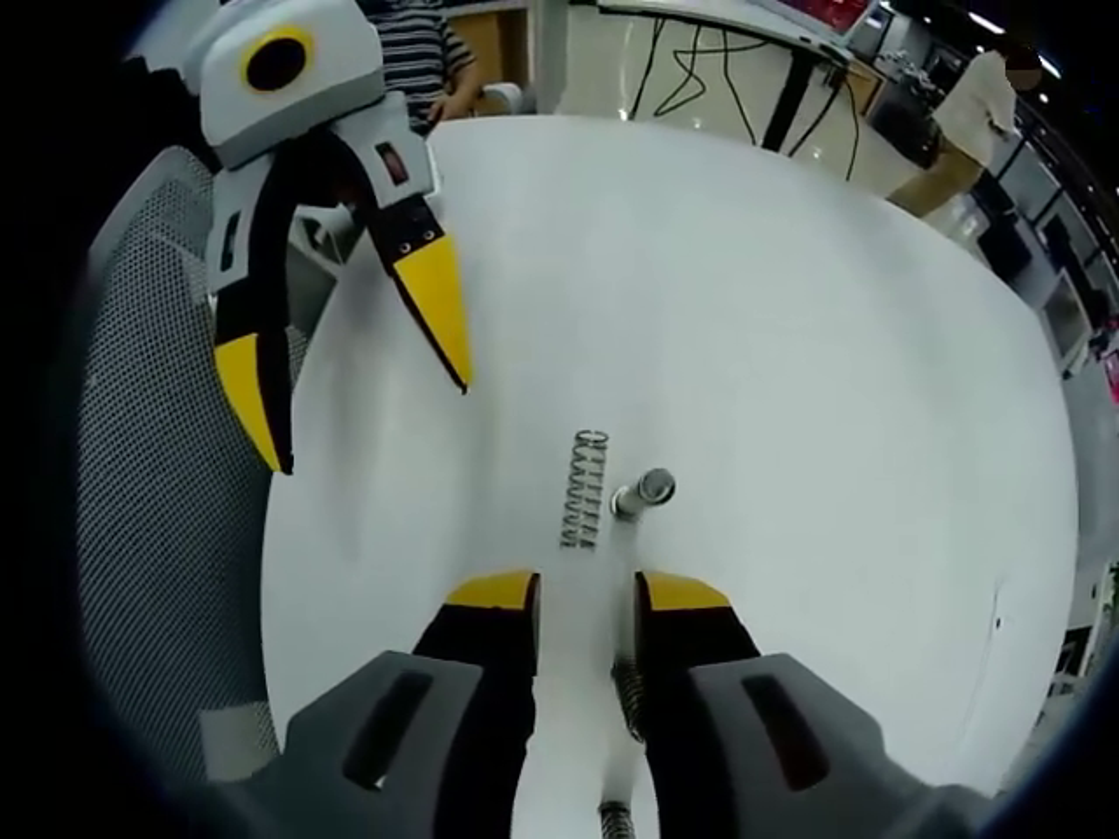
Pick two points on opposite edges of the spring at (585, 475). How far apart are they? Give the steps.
Actual span ≈ 5.6 cm
Endpoints: (577, 548), (591, 430)
Span in the image = √((591 - 577)² + (548 - 430)²) = 119 px
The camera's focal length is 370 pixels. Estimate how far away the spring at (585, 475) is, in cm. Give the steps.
Distance = focal length × actual span / span in the image = 370 × 5.6 / 119 = 17.4 cm
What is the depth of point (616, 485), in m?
0.168
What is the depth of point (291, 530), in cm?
15.4
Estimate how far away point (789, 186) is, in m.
0.264
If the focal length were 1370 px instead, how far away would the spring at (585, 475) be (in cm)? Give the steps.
Distance = focal length × actual span / span in the image = 1370 × 5.6 / 119 = 64.5 cm
